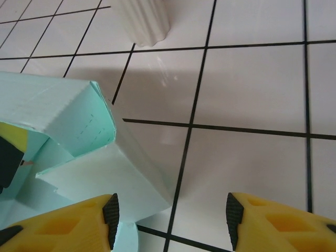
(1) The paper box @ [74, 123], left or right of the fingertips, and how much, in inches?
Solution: 2.0 inches to the left, roughly.
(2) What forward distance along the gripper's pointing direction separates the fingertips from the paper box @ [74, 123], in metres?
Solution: About 0.029 metres.
